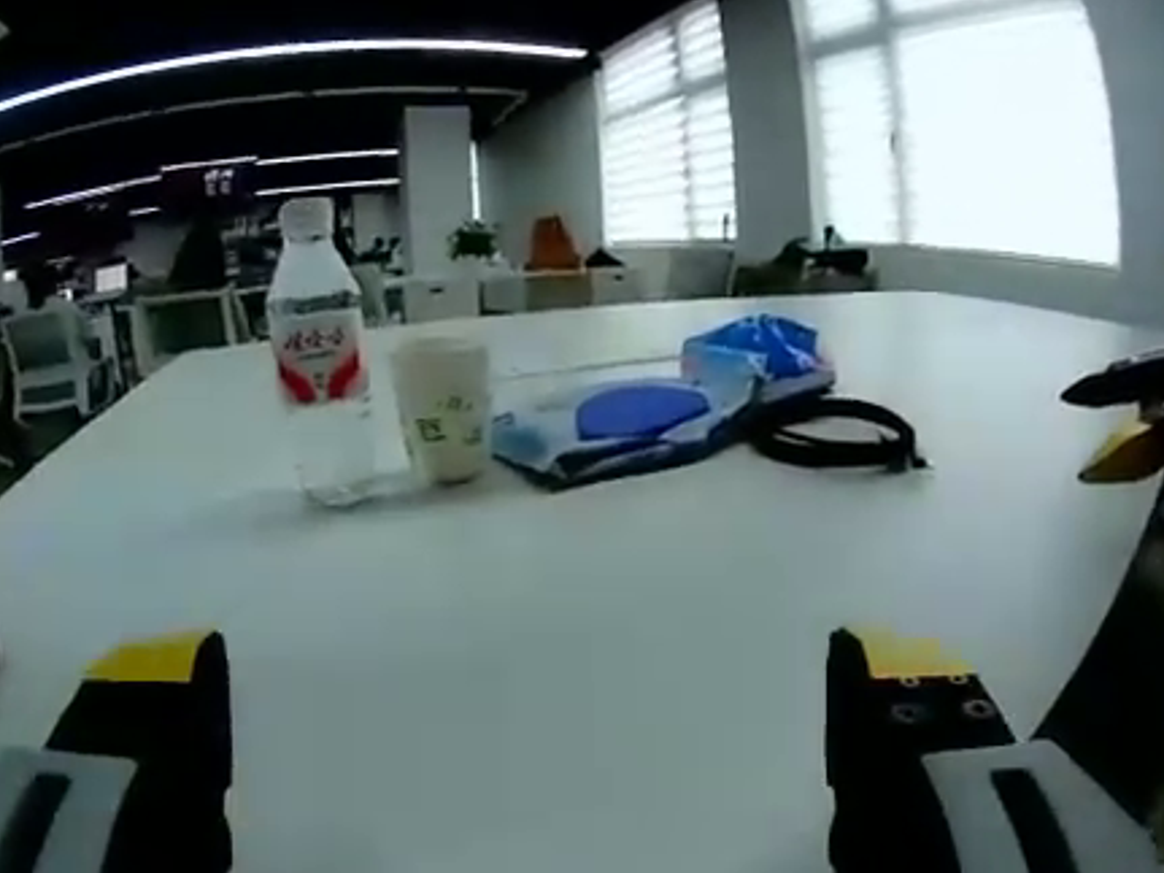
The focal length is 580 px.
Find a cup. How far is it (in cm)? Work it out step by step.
Position in the image: (438, 374)
Endpoints: (401, 410), (490, 410)
Size in pixels = 490 − 401 = 89 px
Physical size ≈ 5.4 cm
Distance = focal length × physical size ÷ size in pixels = 580 × 5.4 ÷ 89 = 35.2 cm
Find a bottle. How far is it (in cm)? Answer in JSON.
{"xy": [320, 368], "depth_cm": 29.6}
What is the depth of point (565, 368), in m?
0.678
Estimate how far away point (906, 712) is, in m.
0.063
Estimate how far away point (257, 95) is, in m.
4.678
